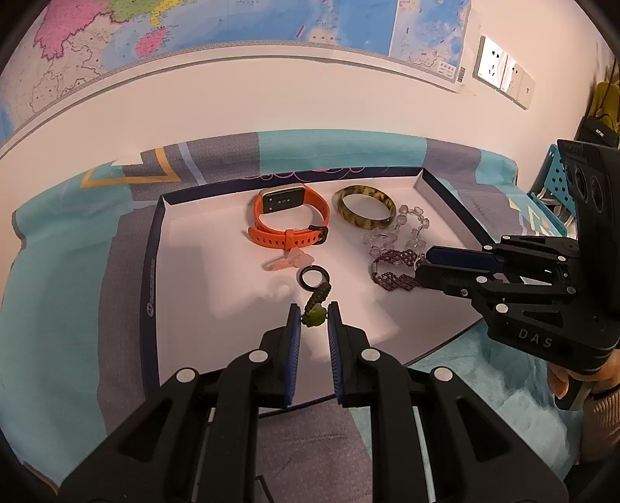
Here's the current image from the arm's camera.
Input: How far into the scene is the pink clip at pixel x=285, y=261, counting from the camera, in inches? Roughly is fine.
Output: ~7 in.
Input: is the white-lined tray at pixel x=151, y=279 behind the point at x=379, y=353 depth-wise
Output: Yes.
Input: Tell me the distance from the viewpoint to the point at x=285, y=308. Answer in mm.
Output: ~159 mm.
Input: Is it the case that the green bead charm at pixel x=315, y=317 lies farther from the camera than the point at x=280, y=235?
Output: No.
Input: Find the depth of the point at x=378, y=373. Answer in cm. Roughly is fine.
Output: ~7 cm.
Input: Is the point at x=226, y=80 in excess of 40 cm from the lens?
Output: No.
